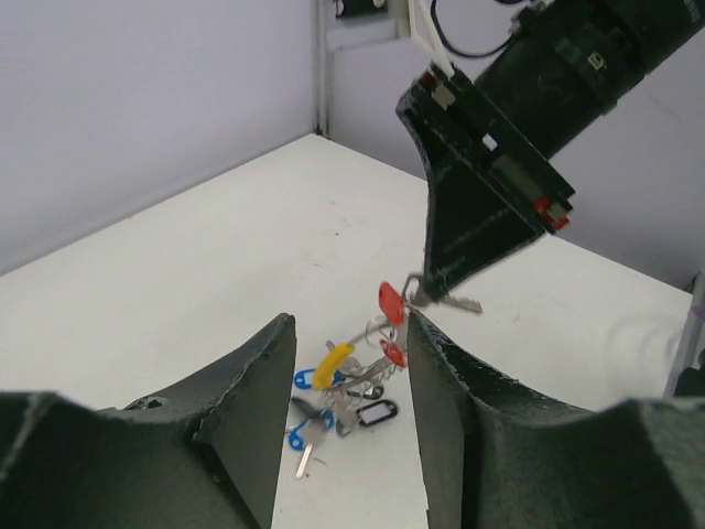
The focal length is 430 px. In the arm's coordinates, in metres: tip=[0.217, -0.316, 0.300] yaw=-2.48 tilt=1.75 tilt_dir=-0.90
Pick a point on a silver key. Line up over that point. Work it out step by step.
Silver key: pixel (312, 434)
Spot straight below the gripper: below the image
Gap right in the image ≈ -0.027 m
Gap up in the image ≈ 0.111 m
Image right, in the arm's axes = (cos(yaw), sin(yaw)) = (cos(-2.48), sin(-2.48)) = (-0.789, -0.614)
Image up, in the arm's axes = (-sin(yaw), cos(yaw)) = (0.614, -0.789)
Move = gap right × image right + gap up × image up = -0.027 × (-0.789, -0.614) + 0.111 × (0.614, -0.789) = (0.089, -0.071) m
Target = tip + move = (0.217, -0.316) + (0.089, -0.071) = (0.306, -0.387) m
Distance to move = √(0.089² + (-0.071)²) = 0.114 m
Lined up before moving (within 0.02 m)? 0.114 ≥ 0.02, so no
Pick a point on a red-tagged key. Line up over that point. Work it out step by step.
Red-tagged key: pixel (390, 300)
Spot straight below the gripper: below the image
Gap right in the image ≈ 0.031 m
Gap up in the image ≈ 0.125 m
Image right, in the arm's axes = (cos(yaw), sin(yaw)) = (cos(-2.48), sin(-2.48)) = (-0.789, -0.614)
Image up, in the arm's axes = (-sin(yaw), cos(yaw)) = (0.614, -0.789)
Move = gap right × image right + gap up × image up = 0.031 × (-0.789, -0.614) + 0.125 × (0.614, -0.789) = (0.052, -0.118) m
Target = tip + move = (0.217, -0.316) + (0.052, -0.118) = (0.269, -0.434) m
Distance to move = √(0.052² + (-0.118)²) = 0.129 m
Lined up before moving (within 0.02 m)? 0.129 ≥ 0.02, so no
